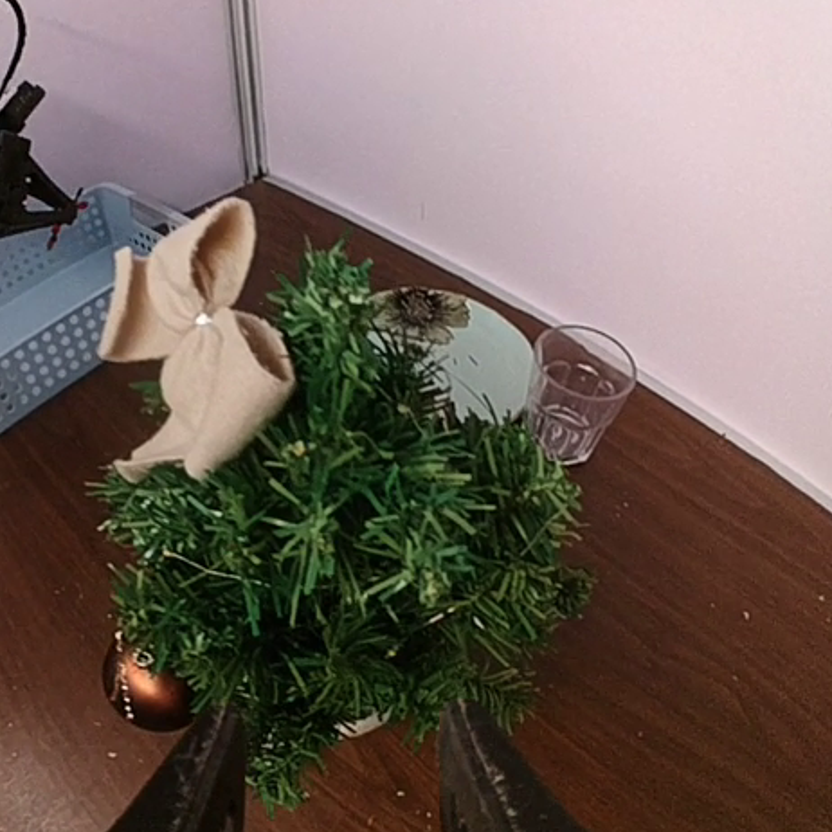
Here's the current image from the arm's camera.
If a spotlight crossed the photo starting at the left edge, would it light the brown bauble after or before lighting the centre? before
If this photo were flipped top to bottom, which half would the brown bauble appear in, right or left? left
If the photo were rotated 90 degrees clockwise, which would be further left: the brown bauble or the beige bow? the brown bauble
